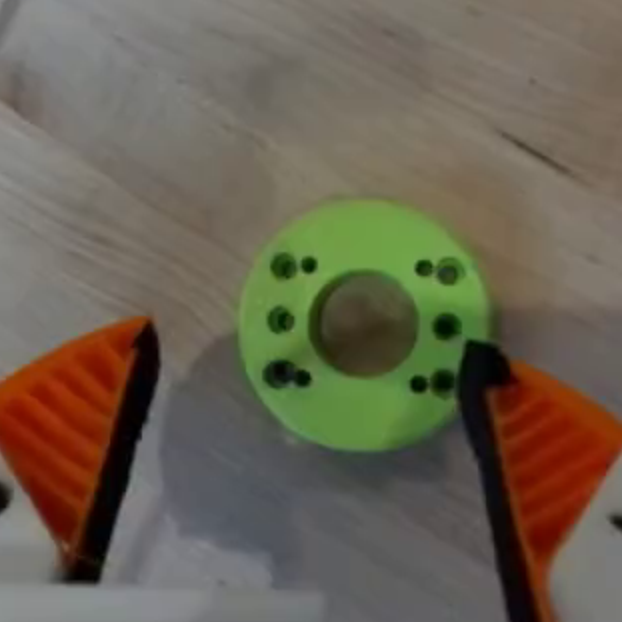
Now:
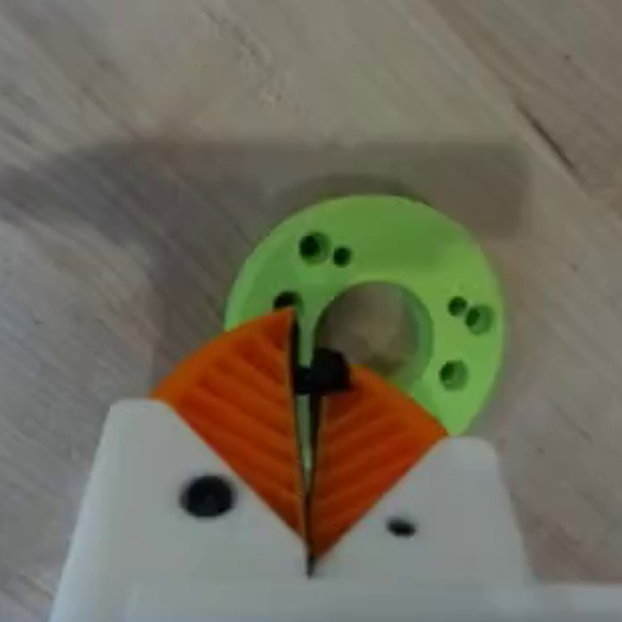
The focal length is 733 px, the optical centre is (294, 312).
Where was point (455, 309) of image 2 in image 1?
moved
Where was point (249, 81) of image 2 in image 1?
[261, 167]
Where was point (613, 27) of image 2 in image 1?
[571, 44]
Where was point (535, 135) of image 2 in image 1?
[519, 151]
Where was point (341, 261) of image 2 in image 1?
moved
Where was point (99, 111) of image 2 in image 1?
[155, 214]
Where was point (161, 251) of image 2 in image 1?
[213, 311]
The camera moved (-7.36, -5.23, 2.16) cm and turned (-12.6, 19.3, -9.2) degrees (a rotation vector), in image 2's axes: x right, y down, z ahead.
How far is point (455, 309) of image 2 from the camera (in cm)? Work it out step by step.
Same point in image 1: it moved, so can't triangulate
Estimated depth ≈ 22.9 cm
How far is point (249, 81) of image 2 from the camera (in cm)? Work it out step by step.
Same point in image 1: (261, 167)
Lens distortion: small
Corrected for the turn = (261, 167) rotated by (12.6, -19.3, 9.2) degrees = (30, -56)
Disparity in x = 30 - 249 = -219 px
Pixels from centre = 30 - 294 = -264 px
Depth = (focal length × move right - pixels from centre × move ahead) / disparity = (733 × (-7.36) - (-264) × 2.16) / (-219) = (-5394.88 - (-570.24)) / (-219) = -4824.64 / (-219) = 22.0 cm
